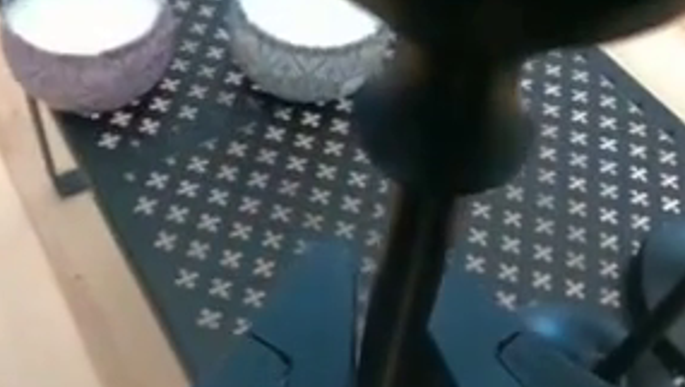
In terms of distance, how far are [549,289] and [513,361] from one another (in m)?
0.197

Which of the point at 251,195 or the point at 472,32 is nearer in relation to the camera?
the point at 472,32

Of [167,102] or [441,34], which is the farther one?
[167,102]

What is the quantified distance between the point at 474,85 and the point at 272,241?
19.7cm

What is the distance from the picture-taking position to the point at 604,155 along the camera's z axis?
297 millimetres

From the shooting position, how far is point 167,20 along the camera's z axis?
277 mm

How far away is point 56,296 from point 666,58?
1.404ft

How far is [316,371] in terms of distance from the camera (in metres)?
0.067

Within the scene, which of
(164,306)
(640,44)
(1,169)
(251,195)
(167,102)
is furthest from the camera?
(640,44)

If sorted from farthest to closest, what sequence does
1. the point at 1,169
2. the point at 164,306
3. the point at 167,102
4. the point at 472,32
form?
the point at 1,169, the point at 167,102, the point at 164,306, the point at 472,32

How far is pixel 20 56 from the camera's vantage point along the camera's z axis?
0.853 feet

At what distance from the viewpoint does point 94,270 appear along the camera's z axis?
0.398 m

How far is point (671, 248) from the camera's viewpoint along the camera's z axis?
0.871ft

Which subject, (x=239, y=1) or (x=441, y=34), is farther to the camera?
(x=239, y=1)

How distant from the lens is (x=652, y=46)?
1.826ft

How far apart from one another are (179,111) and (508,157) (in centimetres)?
23.4

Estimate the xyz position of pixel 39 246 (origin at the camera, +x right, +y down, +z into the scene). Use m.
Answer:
(-0.160, 0.028, 0.402)

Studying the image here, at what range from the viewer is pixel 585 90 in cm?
31.7

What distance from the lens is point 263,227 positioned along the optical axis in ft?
0.852

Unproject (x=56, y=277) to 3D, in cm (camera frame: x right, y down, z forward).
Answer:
(-14.7, 4.3, 39.4)

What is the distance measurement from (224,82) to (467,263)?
115mm

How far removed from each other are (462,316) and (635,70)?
0.505 meters

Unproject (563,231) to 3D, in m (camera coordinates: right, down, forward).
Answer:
(0.075, 0.013, 0.275)
